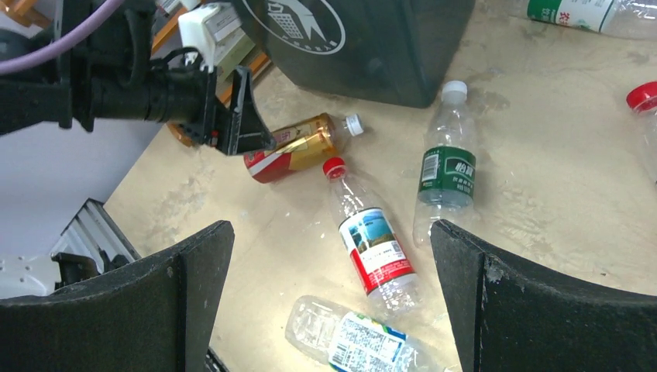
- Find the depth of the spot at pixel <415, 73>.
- 0.410 m
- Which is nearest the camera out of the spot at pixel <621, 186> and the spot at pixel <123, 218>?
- the spot at pixel <621, 186>
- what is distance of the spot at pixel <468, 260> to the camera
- 0.109 m
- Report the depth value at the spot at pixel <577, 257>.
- 0.356 m
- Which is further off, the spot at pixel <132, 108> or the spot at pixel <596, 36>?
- the spot at pixel <596, 36>
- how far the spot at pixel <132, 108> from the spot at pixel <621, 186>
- 0.522 m
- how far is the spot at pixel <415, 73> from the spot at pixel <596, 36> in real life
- 0.249 m
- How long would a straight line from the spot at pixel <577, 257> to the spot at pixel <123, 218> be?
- 0.759 m
